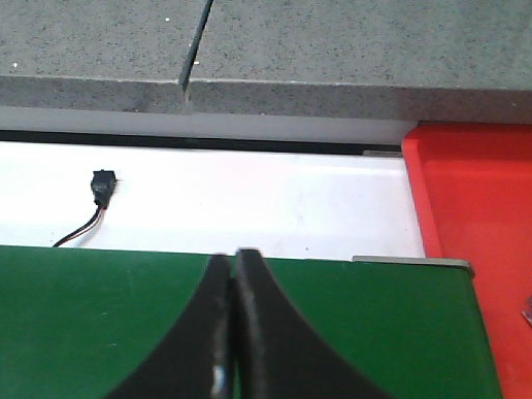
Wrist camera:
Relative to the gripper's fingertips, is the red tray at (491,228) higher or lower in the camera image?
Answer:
The red tray at (491,228) is higher in the camera image.
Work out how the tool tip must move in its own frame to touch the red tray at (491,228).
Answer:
The gripper should go 222 mm to the right, 146 mm down and 297 mm forward.
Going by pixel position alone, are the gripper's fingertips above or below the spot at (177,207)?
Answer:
In the image, the gripper's fingertips are below the spot at (177,207).
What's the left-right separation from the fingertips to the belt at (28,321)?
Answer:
134 mm to the left.
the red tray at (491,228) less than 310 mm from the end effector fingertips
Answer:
No.
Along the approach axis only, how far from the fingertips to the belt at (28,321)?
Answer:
Something like 171 mm.
